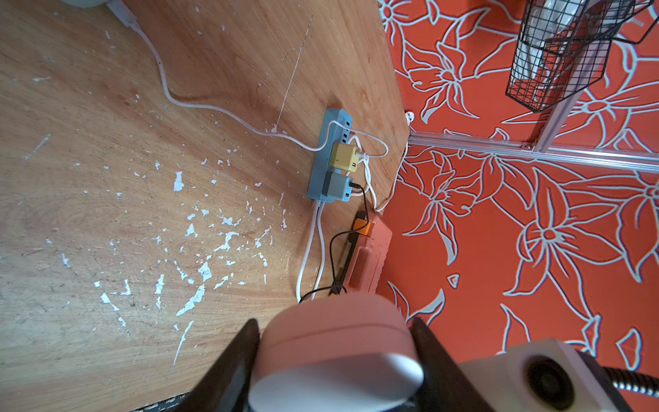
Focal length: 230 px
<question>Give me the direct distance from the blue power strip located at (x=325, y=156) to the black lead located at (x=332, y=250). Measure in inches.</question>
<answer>9.0in</answer>
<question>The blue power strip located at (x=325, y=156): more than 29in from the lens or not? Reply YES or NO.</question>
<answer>NO</answer>
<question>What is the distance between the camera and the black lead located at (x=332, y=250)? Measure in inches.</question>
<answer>21.5in</answer>
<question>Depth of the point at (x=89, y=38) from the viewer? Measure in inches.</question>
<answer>6.7in</answer>
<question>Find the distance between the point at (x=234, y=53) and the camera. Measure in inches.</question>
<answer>10.3in</answer>
